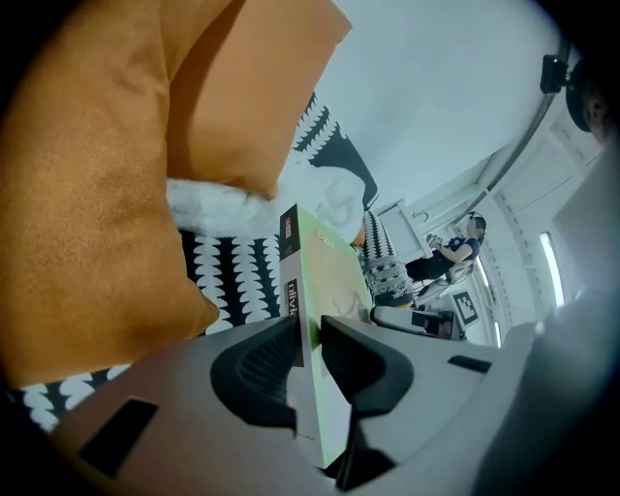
> Is the point at x=411, y=152 more in the foreground than the point at x=261, y=214?
No.
> is the camera less than 10 centimetres away from the point at x=203, y=262
No.
> Can you tell how much farther the camera is from the point at x=269, y=266 than from the point at x=214, y=271? No need to be exact. Say it as you would aloud.
Eight centimetres.
> Please report the distance between the lens and the point at x=209, y=171. No need to be exact. Say it as you would aloud.
Fifteen centimetres.
